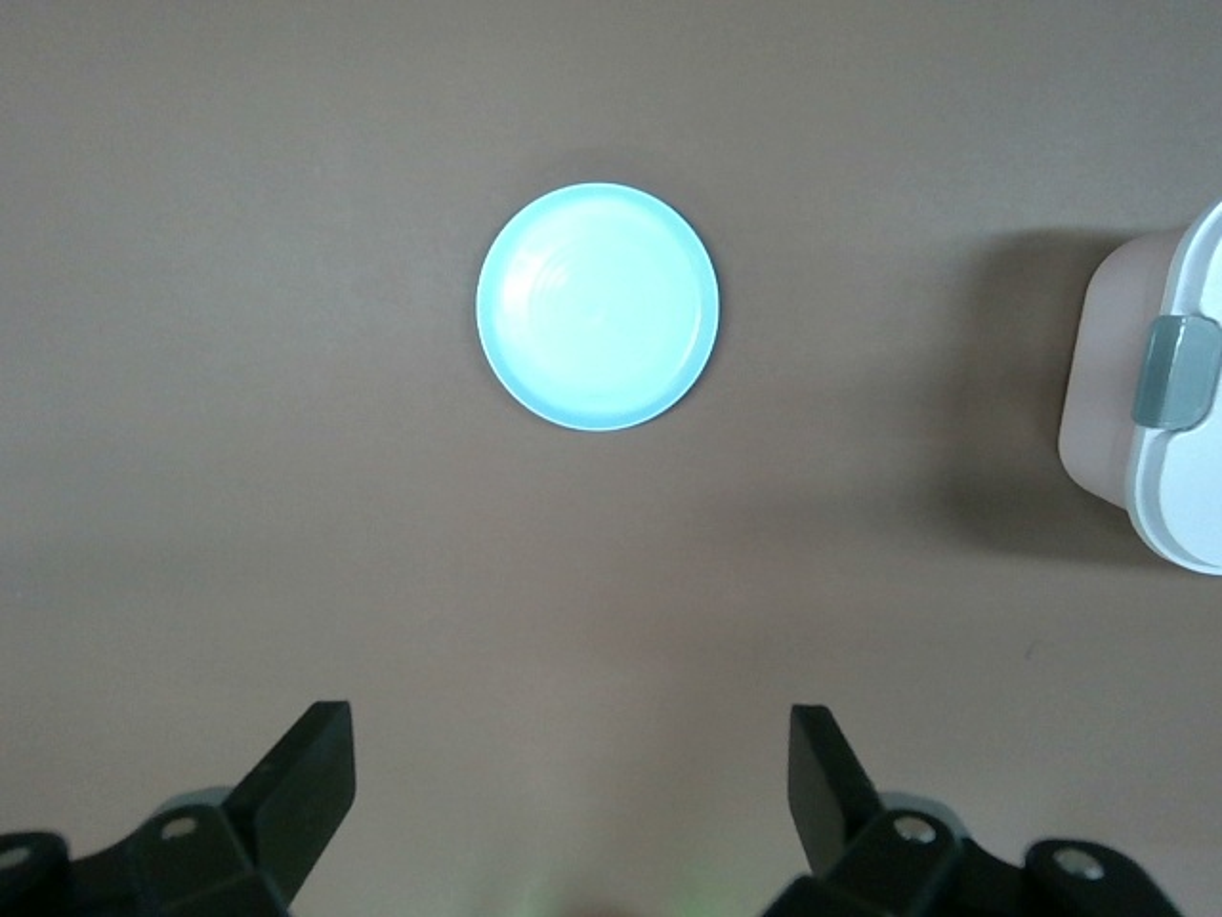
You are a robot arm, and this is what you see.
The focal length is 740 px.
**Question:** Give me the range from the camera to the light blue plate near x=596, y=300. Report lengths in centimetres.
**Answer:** 57.2 cm.

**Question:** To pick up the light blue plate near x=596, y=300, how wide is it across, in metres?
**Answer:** 0.182 m.

